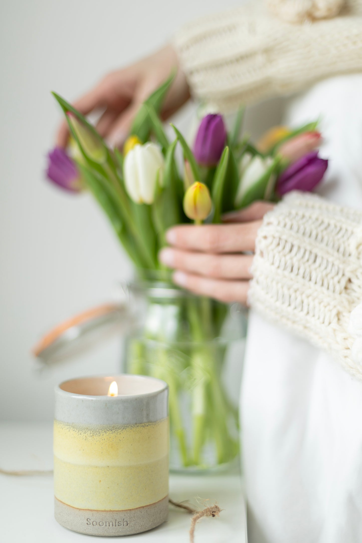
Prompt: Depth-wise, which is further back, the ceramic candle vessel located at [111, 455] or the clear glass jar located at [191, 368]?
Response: The clear glass jar.

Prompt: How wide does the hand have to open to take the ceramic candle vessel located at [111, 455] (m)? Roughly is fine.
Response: Roughly 0.07 m.

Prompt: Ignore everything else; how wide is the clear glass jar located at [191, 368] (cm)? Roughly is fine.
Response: Roughly 10 cm.

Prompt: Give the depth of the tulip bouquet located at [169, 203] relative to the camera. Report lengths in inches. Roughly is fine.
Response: Roughly 24 in.

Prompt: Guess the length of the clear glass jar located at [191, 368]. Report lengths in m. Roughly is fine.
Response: Roughly 0.16 m.

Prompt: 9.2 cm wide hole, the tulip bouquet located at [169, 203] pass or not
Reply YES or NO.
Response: NO.

